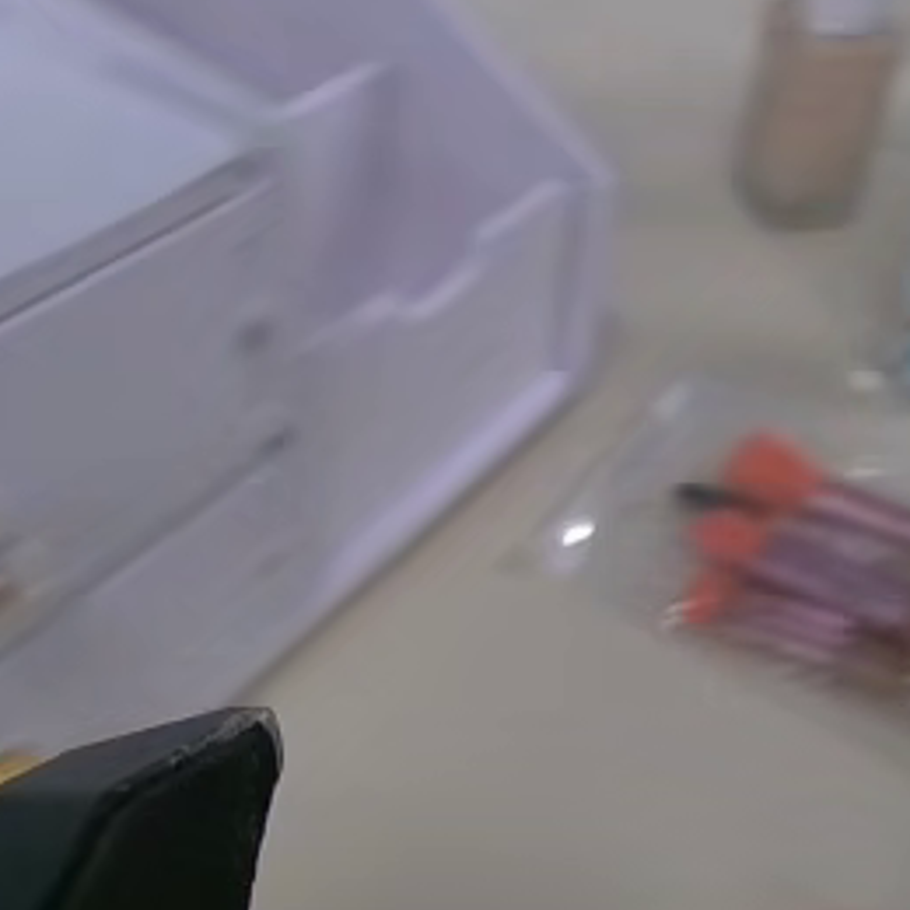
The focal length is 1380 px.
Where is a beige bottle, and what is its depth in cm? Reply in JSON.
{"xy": [817, 99], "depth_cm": 42.0}
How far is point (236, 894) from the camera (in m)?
0.091
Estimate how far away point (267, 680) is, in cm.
28.2
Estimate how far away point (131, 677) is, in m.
0.233
